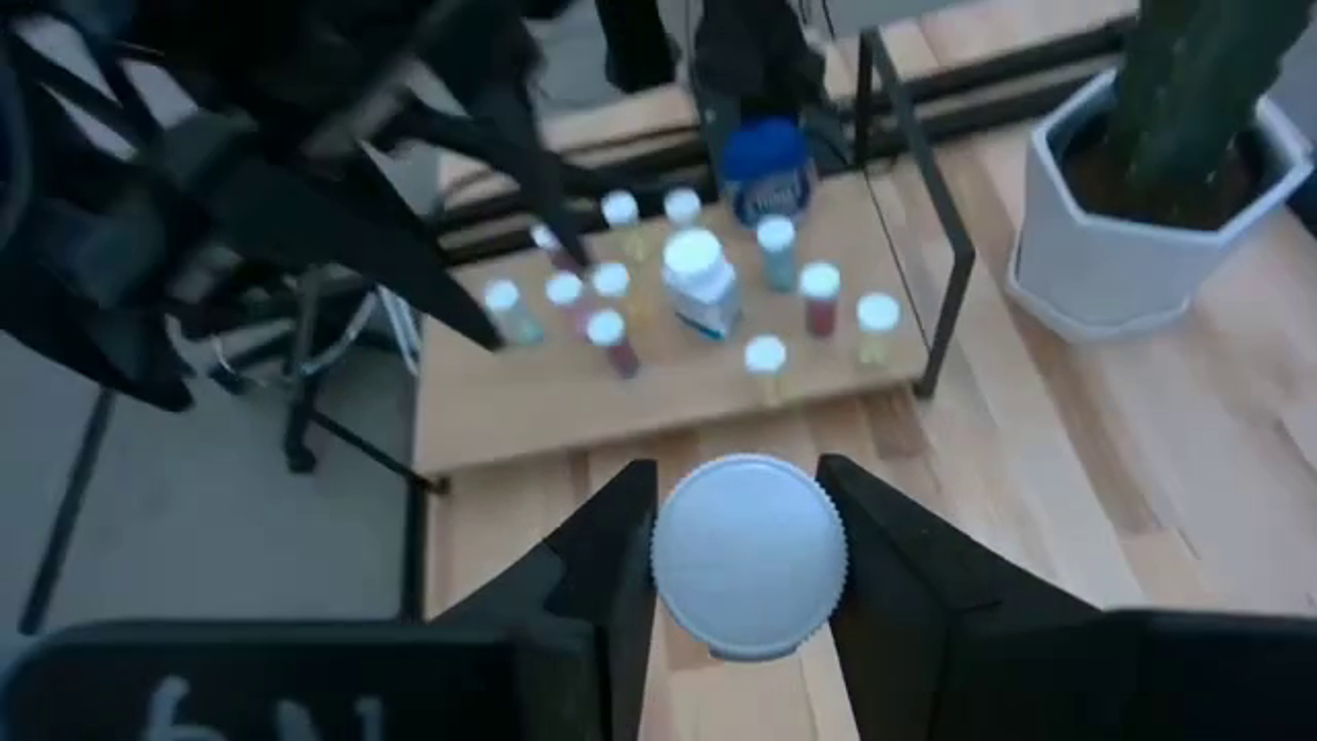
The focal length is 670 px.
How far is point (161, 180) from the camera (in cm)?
18.2
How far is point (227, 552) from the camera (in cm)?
155.4
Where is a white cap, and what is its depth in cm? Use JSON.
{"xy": [748, 548], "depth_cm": 8.9}
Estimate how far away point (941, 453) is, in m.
0.48
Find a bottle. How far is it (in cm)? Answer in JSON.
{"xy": [702, 291], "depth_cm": 46.4}
